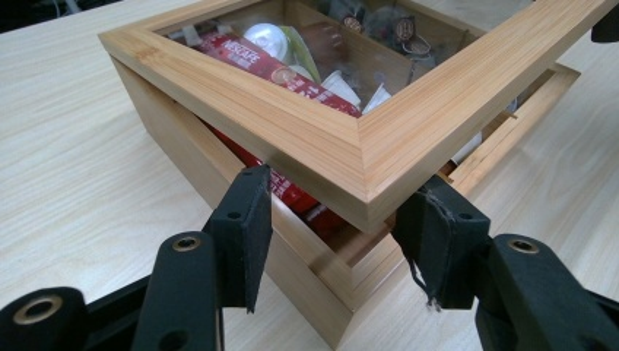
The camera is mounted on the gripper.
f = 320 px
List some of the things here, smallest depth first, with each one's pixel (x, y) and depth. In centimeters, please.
wooden box: [498, 84]; 11.2 cm
red coffee stick packet: [229, 48]; 21.5 cm
green packet: [298, 47]; 22.6 cm
white round capsule: [269, 37]; 24.0 cm

